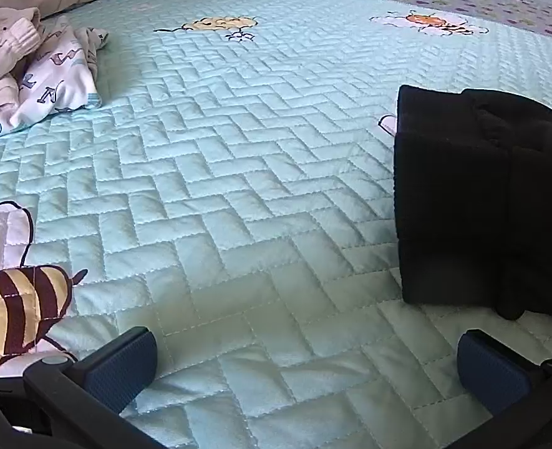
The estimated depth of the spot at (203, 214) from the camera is 20.9 cm.
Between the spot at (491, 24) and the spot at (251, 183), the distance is 64.1 cm.
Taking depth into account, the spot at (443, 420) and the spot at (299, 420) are 4.4 cm apart.
